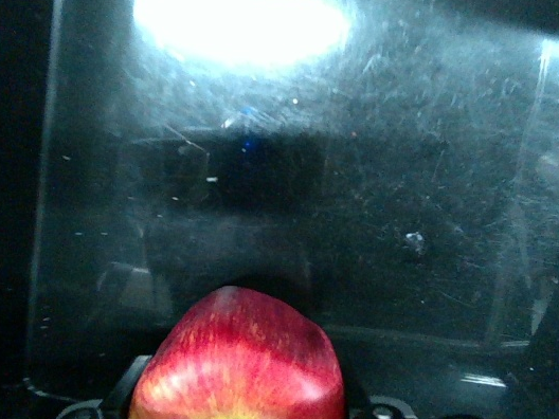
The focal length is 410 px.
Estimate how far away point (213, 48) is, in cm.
14.6
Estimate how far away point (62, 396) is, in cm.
18.8
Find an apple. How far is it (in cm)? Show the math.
Pixel: (240, 387)
Edges: (141, 376), (341, 376)
Size in the image = 341 - 141 = 200 px
Actual size ≈ 6.2 cm
Depth = focal length * actual size / size in the image = 410 * 6.2 / 200 = 12.7 cm
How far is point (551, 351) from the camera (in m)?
0.184
